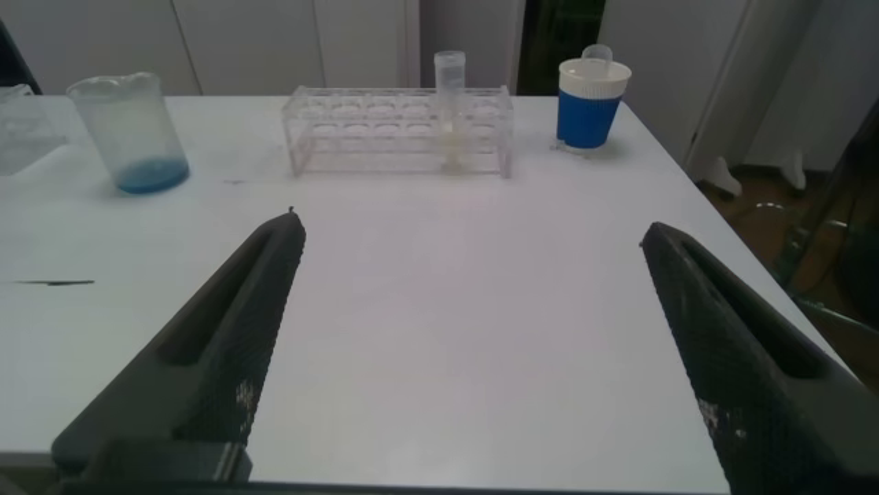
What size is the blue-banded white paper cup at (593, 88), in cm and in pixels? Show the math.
Actual size ≈ 11.3 cm
Opposite edges: (591, 147), (596, 45)
Size in pixels = √((596 − 591)² + (147 − 45)²) = 102 px
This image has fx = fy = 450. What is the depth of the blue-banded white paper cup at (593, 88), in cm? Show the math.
Depth = focal length × actual size / size in pixels = 450 × 11.3 / 102 = 49.9 cm
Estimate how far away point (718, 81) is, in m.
1.43
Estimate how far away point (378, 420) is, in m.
0.27
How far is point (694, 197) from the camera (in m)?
0.45
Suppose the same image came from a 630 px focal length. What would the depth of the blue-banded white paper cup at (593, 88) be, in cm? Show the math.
Depth = focal length × actual size / size in pixels = 630 × 11.3 / 102 = 69.8 cm
